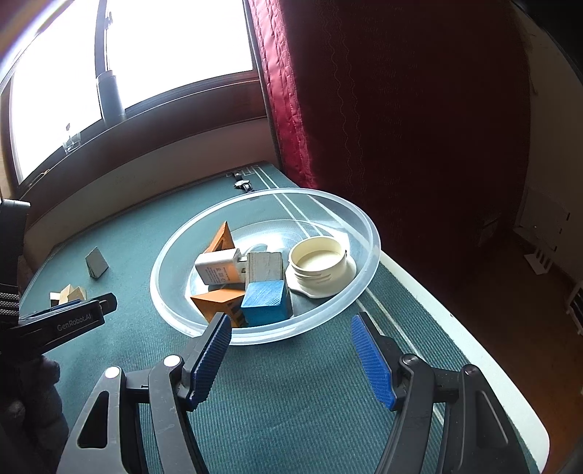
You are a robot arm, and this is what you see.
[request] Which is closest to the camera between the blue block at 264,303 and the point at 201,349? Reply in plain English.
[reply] Should be the point at 201,349.
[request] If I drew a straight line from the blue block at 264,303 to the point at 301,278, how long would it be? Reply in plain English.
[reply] Estimated: 1.7 inches.
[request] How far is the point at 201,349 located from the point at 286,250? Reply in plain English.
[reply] It's about 6.7 inches.
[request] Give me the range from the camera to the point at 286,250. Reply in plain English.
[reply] It's about 9.6 inches away.
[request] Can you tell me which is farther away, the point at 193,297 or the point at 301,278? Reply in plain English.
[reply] The point at 301,278, I'd say.
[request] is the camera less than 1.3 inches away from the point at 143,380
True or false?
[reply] false
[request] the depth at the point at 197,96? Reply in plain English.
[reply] About 16.5 inches from the camera.
